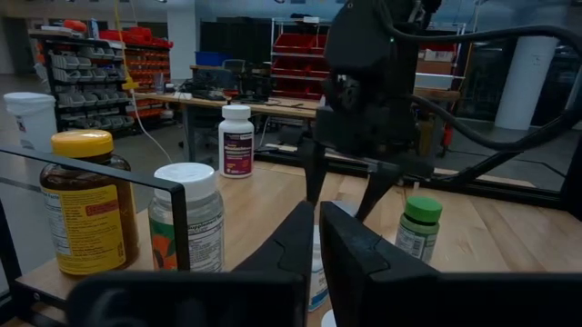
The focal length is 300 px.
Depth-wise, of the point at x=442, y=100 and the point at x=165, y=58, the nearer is the point at x=442, y=100.
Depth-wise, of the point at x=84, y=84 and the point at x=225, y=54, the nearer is the point at x=84, y=84.
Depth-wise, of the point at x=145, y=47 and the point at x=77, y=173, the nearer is the point at x=77, y=173.
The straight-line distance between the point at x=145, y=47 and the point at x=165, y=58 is 0.39 metres.
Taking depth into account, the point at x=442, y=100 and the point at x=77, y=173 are 2.54 metres apart.
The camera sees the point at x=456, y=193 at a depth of 0.69 metres.
